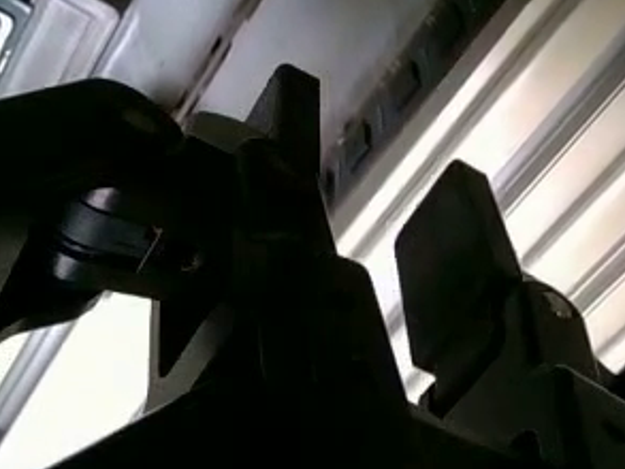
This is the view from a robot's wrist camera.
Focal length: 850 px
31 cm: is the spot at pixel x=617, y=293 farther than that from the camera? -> No.
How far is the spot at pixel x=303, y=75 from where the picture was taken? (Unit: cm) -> Depth: 14.1 cm.
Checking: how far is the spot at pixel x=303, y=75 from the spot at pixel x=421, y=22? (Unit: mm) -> Best guess: 51 mm.
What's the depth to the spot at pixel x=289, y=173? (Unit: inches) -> It's 4.5 in away.
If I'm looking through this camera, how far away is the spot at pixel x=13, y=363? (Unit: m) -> 0.251 m from the camera.
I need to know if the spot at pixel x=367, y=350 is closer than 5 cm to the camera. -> No.
